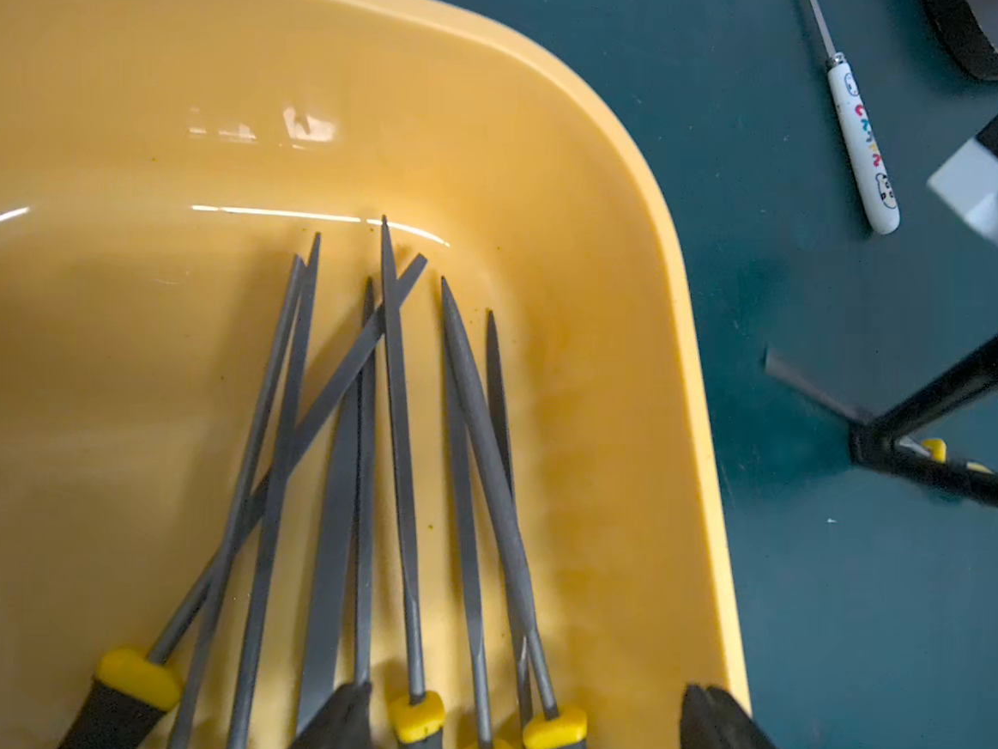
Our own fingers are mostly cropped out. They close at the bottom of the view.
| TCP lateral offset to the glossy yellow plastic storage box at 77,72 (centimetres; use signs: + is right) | -8.3 |
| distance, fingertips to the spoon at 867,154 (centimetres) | 29.9 |
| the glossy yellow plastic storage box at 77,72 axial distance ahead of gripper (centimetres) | 5.5 |
